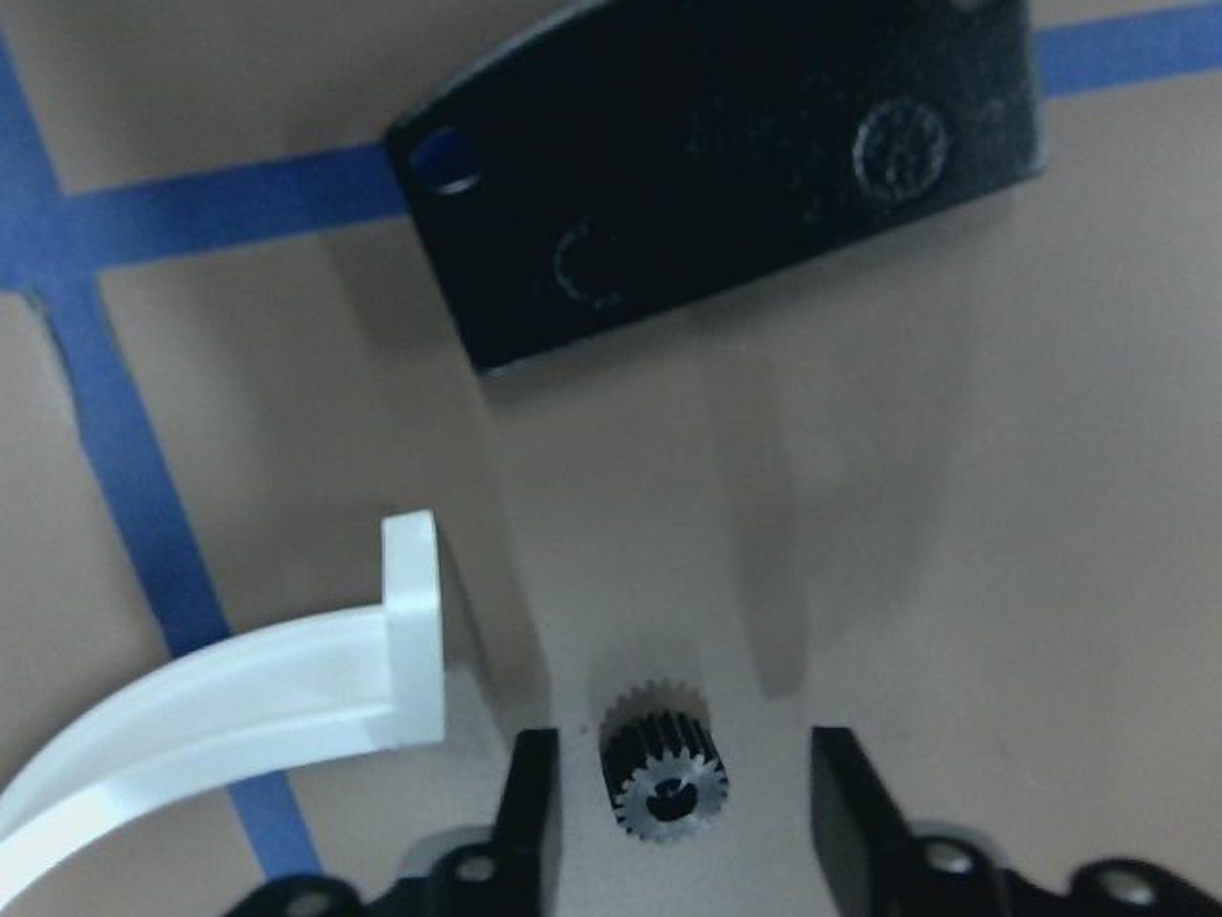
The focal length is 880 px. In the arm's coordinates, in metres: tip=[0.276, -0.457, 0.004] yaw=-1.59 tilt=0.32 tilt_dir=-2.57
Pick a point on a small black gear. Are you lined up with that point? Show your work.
Small black gear: at (669, 784)
Going straight down, the gripper lands at: (684, 778)
Error right in the picture ≈ -0.003 m
Error up in the picture ≈ -0.002 m
Picture right, in the arm's axes = (cos(yaw), sin(yaw)) = (cos(-1.59), sin(-1.59)) = (-0.019, -1.000)
Picture up, in the arm's axes = (-sin(yaw), cos(yaw)) = (1.000, -0.019)
Move = error right · picture right + error up · picture up = -0.003 · (-0.019, -1.000) + (-0.002) · (1.000, -0.019) = (-0.002, 0.003) m
New position = tip + move = (0.276, -0.457) + (-0.002, 0.003) = (0.274, -0.454) m
Distance to move = √((-0.002)² + 0.003²) = 0.004 m
Lined up (within 0.02 m)? 0.004 < 0.02, so yes
